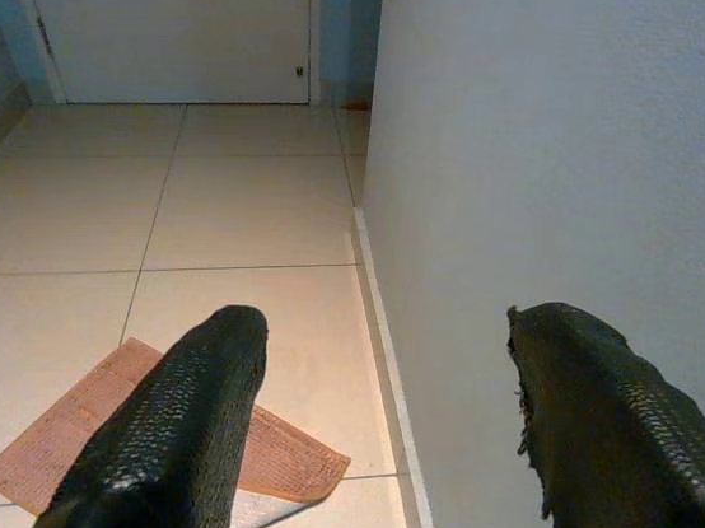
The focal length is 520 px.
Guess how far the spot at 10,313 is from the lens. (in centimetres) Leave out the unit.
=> 102.0
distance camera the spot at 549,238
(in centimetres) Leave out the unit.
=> 39.8
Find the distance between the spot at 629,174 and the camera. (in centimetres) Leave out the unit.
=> 30.7
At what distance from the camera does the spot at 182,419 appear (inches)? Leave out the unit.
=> 2.5
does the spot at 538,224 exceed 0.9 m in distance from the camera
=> no
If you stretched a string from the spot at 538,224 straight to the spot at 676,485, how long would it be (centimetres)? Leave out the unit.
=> 37.5
